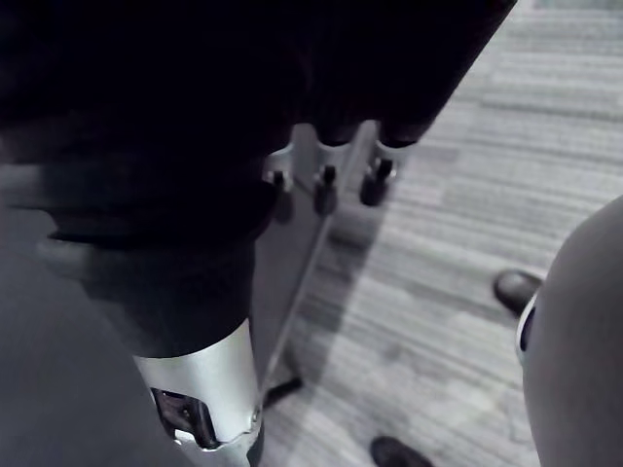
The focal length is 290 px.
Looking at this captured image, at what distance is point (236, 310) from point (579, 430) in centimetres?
13.1

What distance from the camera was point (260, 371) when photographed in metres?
0.394

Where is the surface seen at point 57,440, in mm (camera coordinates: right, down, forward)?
(-170, 137, 197)

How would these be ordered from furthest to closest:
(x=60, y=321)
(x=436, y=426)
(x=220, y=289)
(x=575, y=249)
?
(x=436, y=426) → (x=60, y=321) → (x=575, y=249) → (x=220, y=289)

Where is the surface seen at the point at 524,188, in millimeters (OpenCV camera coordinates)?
(364, -90, 478)

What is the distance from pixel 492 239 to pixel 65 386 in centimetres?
57.2

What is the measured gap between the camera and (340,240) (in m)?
0.612

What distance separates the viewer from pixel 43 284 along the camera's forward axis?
170 millimetres

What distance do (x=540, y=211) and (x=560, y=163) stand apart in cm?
8.1

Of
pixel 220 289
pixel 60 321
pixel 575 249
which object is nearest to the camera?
pixel 220 289

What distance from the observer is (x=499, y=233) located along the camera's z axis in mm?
487

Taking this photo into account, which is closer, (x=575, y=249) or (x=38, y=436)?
(x=575, y=249)

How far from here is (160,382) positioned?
0.246 feet

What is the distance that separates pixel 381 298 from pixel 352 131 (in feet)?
1.647

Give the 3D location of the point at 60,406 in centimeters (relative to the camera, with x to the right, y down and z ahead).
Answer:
(-16.4, 11.1, 19.5)

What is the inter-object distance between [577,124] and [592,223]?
0.542m

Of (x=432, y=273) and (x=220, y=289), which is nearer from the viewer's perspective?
(x=220, y=289)

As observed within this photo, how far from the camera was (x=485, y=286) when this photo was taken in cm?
48.6

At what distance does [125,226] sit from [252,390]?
0.214 ft

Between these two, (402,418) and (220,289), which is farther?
(402,418)

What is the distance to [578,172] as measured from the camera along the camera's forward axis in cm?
44.9

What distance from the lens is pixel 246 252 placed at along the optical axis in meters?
0.069

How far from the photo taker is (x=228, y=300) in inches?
2.80
